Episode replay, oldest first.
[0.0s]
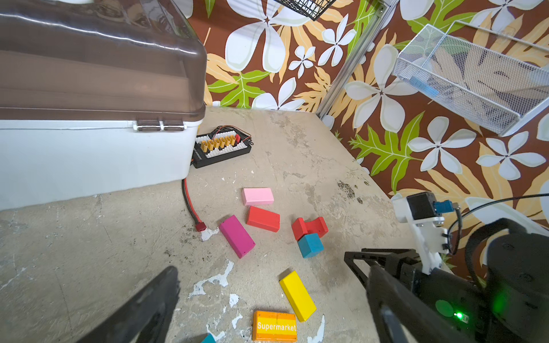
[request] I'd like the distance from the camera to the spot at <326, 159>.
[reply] 59.5 cm
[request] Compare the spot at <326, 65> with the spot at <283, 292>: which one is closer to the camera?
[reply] The spot at <283, 292>
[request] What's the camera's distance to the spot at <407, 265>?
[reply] 22.6 cm
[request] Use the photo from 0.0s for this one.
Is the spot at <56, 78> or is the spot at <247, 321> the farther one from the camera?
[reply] The spot at <247, 321>
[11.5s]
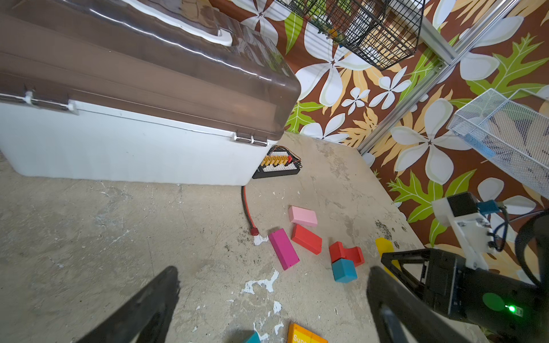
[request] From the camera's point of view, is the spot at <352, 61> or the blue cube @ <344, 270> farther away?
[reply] The spot at <352, 61>
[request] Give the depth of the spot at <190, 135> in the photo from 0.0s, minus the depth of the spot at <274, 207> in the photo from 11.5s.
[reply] -12.8 cm
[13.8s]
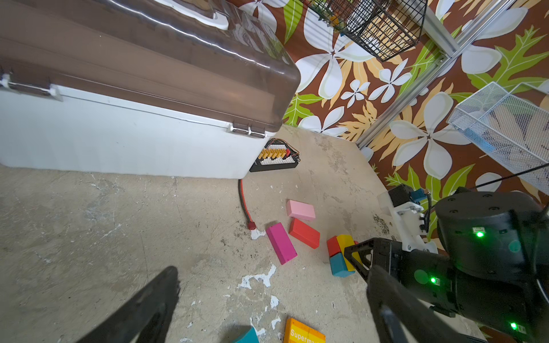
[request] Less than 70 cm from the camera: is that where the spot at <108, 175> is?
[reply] Yep
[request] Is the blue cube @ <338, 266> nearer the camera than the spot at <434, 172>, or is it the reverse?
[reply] The blue cube @ <338, 266>
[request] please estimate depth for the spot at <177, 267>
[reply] 25.0 cm
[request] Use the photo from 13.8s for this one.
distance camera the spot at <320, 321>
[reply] 29.4 cm
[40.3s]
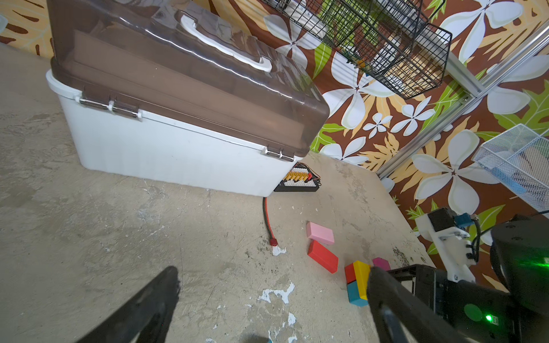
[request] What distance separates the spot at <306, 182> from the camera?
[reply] 50.0 cm
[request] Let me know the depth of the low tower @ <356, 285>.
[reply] 35.7 cm
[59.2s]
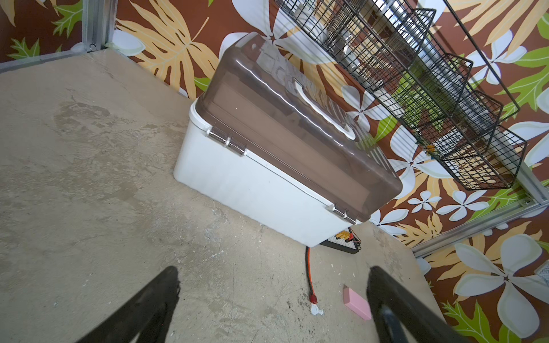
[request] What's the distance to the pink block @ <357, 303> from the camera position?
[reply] 38.5 cm
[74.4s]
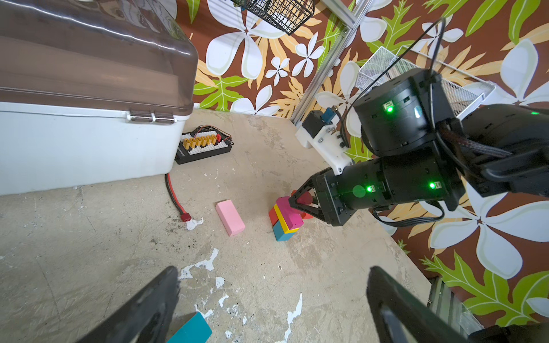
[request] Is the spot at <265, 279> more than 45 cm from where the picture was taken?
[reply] Nope
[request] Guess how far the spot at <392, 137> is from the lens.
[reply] 18.5 cm
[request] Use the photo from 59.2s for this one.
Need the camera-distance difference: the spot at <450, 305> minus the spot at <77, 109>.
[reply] 35.2 cm
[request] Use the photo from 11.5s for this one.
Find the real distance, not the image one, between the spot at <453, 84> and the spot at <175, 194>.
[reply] 85.0 cm
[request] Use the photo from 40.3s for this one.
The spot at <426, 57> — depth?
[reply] 52.0 cm
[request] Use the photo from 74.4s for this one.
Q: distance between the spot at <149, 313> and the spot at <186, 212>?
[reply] 27.1 cm
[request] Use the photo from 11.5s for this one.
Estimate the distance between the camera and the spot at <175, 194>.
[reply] 31.9 cm
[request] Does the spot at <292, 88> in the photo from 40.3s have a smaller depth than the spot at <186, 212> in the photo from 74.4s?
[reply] Yep
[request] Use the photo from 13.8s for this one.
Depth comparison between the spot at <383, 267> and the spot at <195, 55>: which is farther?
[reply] The spot at <383, 267>
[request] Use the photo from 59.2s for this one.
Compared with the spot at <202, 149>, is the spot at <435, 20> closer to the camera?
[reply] Nope
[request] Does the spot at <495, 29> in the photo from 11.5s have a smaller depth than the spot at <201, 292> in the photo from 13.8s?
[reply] Nope
